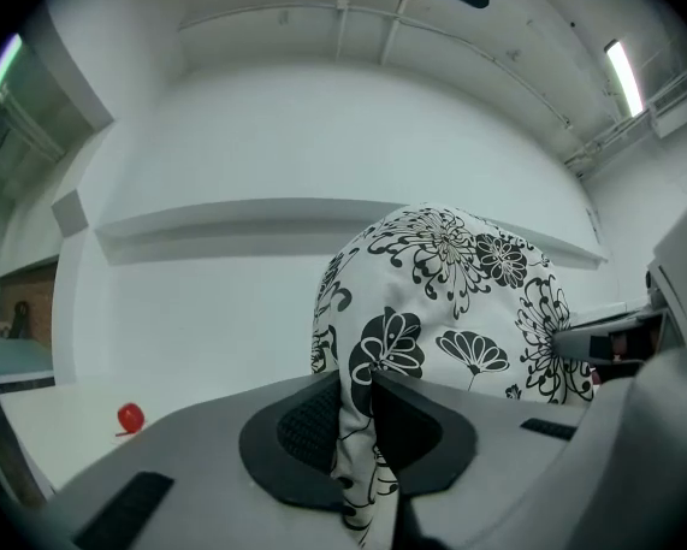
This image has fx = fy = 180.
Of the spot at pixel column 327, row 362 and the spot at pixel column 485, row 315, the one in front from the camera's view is the spot at pixel column 327, row 362.
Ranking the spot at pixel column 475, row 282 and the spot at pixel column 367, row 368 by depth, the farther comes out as the spot at pixel column 475, row 282.
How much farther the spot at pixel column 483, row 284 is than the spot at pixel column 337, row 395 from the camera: 0.05 m.
